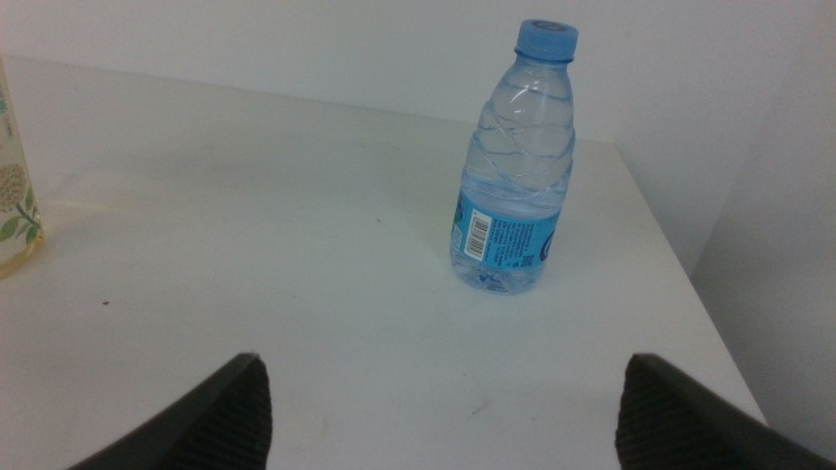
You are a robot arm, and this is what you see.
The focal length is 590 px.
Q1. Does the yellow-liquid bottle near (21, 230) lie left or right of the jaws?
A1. left

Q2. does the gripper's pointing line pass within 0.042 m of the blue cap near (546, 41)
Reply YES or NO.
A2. NO

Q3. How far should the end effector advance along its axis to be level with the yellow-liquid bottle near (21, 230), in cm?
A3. 22.5 cm

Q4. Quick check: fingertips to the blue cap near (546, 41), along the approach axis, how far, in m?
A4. 0.221 m

